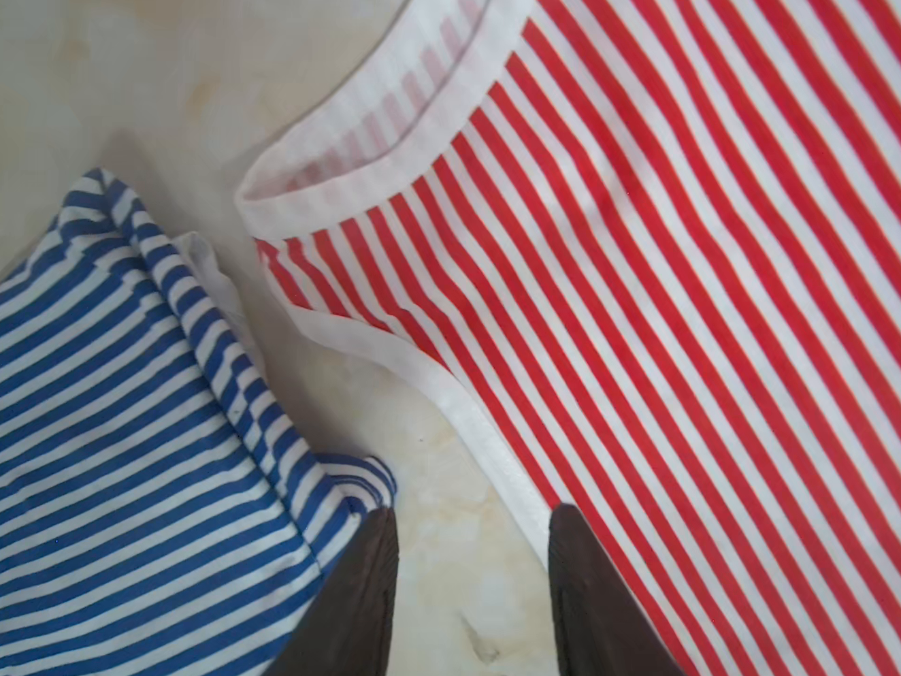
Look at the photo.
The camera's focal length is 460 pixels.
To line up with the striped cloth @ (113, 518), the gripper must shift left.
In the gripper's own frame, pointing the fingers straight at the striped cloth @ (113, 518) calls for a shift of 13.5cm to the left and 6.8cm down.
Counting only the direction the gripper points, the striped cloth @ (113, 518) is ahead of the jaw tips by 6.1cm.
